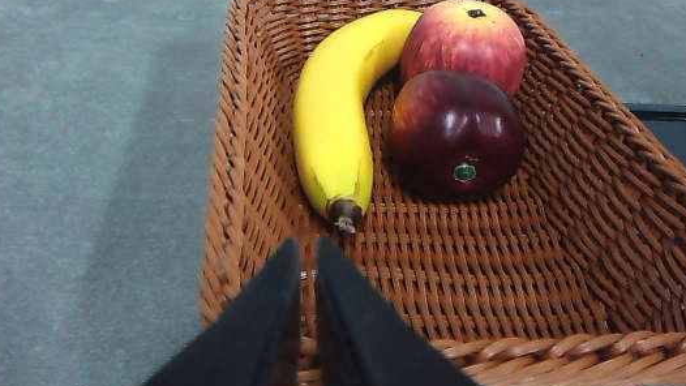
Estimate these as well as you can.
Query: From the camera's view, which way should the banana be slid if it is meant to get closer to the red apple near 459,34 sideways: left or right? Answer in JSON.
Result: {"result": "right"}
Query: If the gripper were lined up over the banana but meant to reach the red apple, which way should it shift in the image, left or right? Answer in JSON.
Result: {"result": "right"}
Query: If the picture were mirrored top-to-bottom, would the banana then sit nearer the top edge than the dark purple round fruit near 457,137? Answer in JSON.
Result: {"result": "no"}
